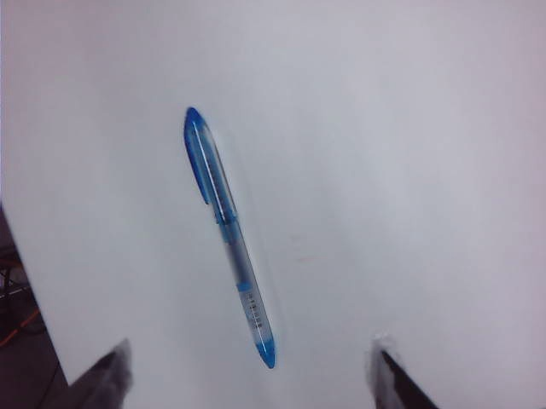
**Camera distance of the spot at (485, 275)? I need it in cm. A rough figure will do. Answer in JSON.**
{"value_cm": 22}

**Give a pixel on a pen, and its distance along the optical axis in cm. Answer in JSON.**
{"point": [229, 234], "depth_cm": 22}

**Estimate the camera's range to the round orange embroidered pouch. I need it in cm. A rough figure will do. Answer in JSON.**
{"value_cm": null}

